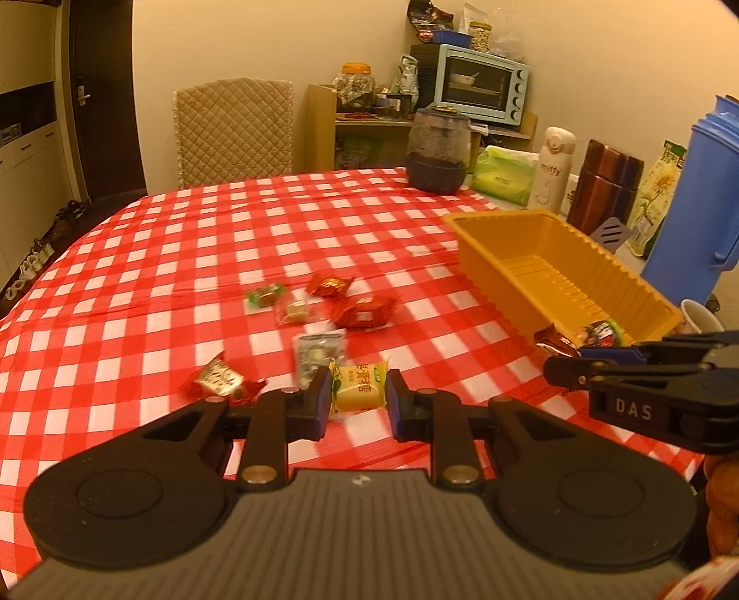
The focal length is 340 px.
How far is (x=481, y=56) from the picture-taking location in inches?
41.41

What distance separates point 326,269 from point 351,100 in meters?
1.003

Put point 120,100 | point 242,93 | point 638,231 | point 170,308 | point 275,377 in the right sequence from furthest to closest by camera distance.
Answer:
point 120,100
point 242,93
point 638,231
point 170,308
point 275,377

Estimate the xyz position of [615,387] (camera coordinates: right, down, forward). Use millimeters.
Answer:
(109, 41, 112)

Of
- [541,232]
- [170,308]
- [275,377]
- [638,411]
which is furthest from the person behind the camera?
[541,232]

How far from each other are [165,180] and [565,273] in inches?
57.38

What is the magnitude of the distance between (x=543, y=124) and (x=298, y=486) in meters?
1.563

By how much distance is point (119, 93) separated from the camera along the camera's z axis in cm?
196.3

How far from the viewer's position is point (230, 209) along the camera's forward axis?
0.531 metres

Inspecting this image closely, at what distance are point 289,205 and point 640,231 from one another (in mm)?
694

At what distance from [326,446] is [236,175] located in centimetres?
113.0

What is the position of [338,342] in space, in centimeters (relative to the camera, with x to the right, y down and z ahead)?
(-1.8, 4.3, 29.1)

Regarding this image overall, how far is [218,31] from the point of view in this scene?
3.194 feet

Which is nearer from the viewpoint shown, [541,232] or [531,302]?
[531,302]

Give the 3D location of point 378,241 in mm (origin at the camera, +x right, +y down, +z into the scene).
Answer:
(26, -70, 475)

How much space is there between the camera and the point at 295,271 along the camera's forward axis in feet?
1.318

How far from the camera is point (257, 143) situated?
111.1cm

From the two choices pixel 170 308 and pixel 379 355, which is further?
pixel 170 308

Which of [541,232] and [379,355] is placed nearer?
[379,355]

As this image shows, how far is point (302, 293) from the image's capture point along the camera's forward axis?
1.217ft

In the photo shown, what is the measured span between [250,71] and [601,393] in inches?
57.42

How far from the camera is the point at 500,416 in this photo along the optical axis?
0.084 metres

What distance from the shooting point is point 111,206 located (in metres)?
2.303
